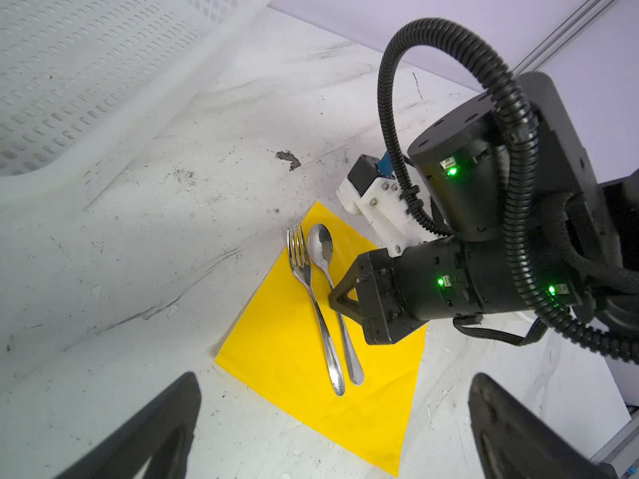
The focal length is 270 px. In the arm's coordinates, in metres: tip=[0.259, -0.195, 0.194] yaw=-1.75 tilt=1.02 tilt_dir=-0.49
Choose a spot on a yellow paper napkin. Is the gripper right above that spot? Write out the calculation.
Yellow paper napkin: pixel (271, 353)
Spot straight below the gripper: (244, 390)
Offset right in the picture: about 0.019 m
Offset up in the picture: about 0.029 m
Picture right, in the arm's axes = (cos(yaw), sin(yaw)) = (cos(-1.75), sin(-1.75)) = (-0.178, -0.984)
Picture up, in the arm's axes = (-sin(yaw), cos(yaw)) = (0.984, -0.178)
Move = offset right * picture right + offset up * picture up = 0.019 * (-0.178, -0.984) + 0.029 * (0.984, -0.178) = (0.025, -0.024) m
New position = tip + move = (0.259, -0.195) + (0.025, -0.024) = (0.284, -0.219) m
Length of the move = sqrt(0.025^2 + (-0.024)^2) = 0.035 m
Lined up (within 0.02 m)? 0.035 >= 0.02, so no
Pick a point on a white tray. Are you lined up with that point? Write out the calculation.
White tray: pixel (79, 74)
Spot straight below the gripper: (244, 390)
Offset right in the picture: about -0.198 m
Offset up in the picture: about 0.259 m
Picture right, in the arm's axes = (cos(yaw), sin(yaw)) = (cos(-1.75), sin(-1.75)) = (-0.178, -0.984)
Picture up, in the arm's axes = (-sin(yaw), cos(yaw)) = (0.984, -0.178)
Move = offset right * picture right + offset up * picture up = -0.198 * (-0.178, -0.984) + 0.259 * (0.984, -0.178) = (0.290, 0.149) m
New position = tip + move = (0.259, -0.195) + (0.290, 0.149) = (0.549, -0.046) m
Length of the move = sqrt(0.290^2 + 0.149^2) = 0.326 m
Lined up (within 0.02 m)? 0.326 >= 0.02, so no
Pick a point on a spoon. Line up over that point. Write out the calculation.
Spoon: pixel (319, 236)
Spot straight below the gripper: (244, 390)
Offset right in the picture: about 0.060 m
Offset up in the picture: about 0.149 m
Picture right, in the arm's axes = (cos(yaw), sin(yaw)) = (cos(-1.75), sin(-1.75)) = (-0.178, -0.984)
Picture up, in the arm's axes = (-sin(yaw), cos(yaw)) = (0.984, -0.178)
Move = offset right * picture right + offset up * picture up = 0.060 * (-0.178, -0.984) + 0.149 * (0.984, -0.178) = (0.136, -0.086) m
New position = tip + move = (0.259, -0.195) + (0.136, -0.086) = (0.395, -0.281) m
Length of the move = sqrt(0.136^2 + (-0.086)^2) = 0.161 m
Already lined up (within 0.02 m)? 0.161 >= 0.02, so no
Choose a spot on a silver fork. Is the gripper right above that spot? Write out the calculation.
Silver fork: pixel (295, 238)
Spot straight below the gripper: (244, 390)
Offset right in the picture: about 0.033 m
Offset up in the picture: about 0.142 m
Picture right, in the arm's axes = (cos(yaw), sin(yaw)) = (cos(-1.75), sin(-1.75)) = (-0.178, -0.984)
Picture up, in the arm's axes = (-sin(yaw), cos(yaw)) = (0.984, -0.178)
Move = offset right * picture right + offset up * picture up = 0.033 * (-0.178, -0.984) + 0.142 * (0.984, -0.178) = (0.134, -0.058) m
New position = tip + move = (0.259, -0.195) + (0.134, -0.058) = (0.393, -0.253) m
Length of the move = sqrt(0.134^2 + (-0.058)^2) = 0.146 m
Lined up (within 0.02 m)? 0.146 >= 0.02, so no
